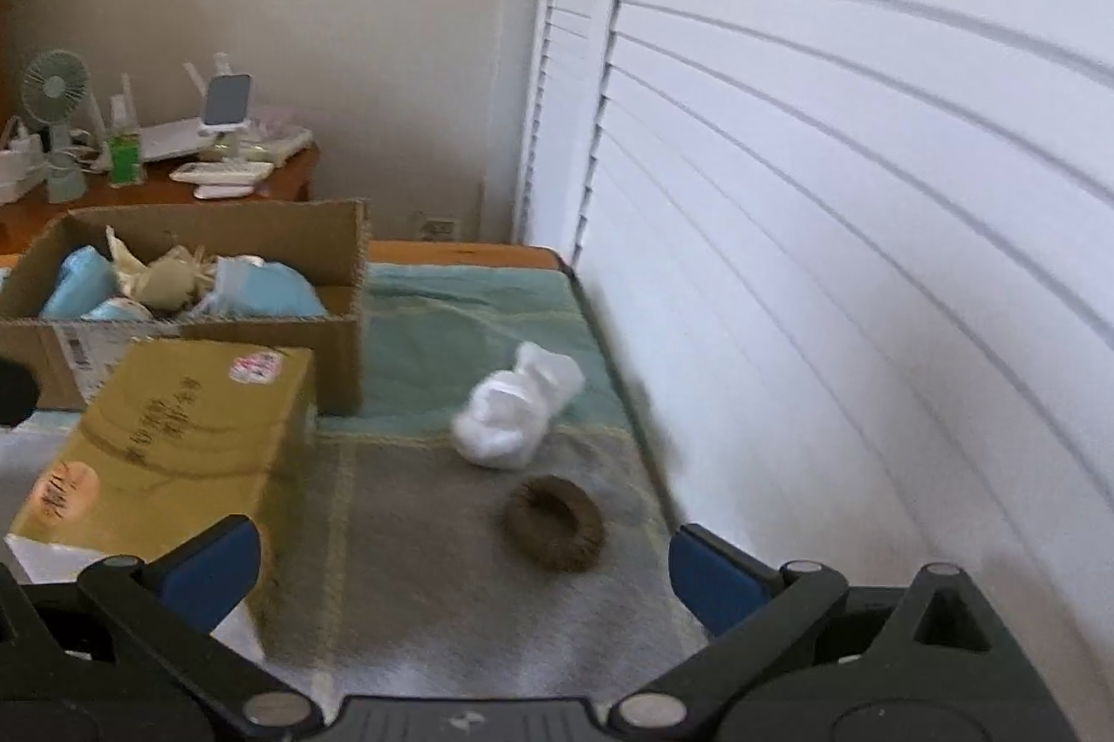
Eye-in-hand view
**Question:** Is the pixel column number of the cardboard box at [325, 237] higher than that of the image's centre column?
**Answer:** No.

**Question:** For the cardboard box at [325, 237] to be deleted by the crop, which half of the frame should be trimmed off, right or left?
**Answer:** Left.

